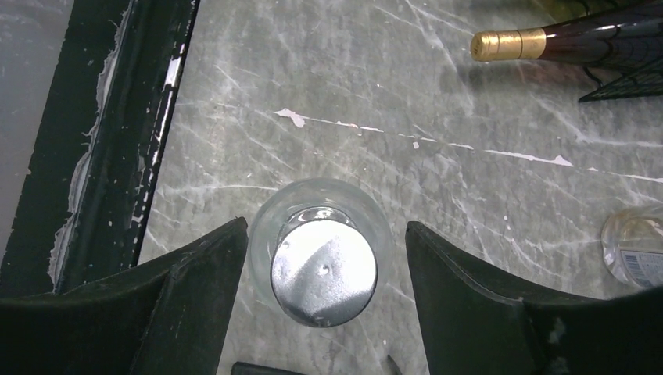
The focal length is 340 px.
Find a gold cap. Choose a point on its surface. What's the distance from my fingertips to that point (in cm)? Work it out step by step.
Where the fingertips would meet: at (324, 228), depth ~ 14.9 cm
Gold cap: at (510, 44), depth ~ 32.4 cm
Ahead = object depth - fingertip depth = 32.4 - 14.9 = 17.5 cm
Right of the fingertips ~ 17.2 cm
Down from the fingertips ~ -15.5 cm
Straight-line distance = sqrt(ahead**2 + right**2 + down**2) = sqrt(17.5**2 + 17.2**2 + (-15.5)**2) = 29.0 cm
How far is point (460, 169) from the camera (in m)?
0.36
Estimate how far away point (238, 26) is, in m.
0.36
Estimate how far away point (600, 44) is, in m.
0.33
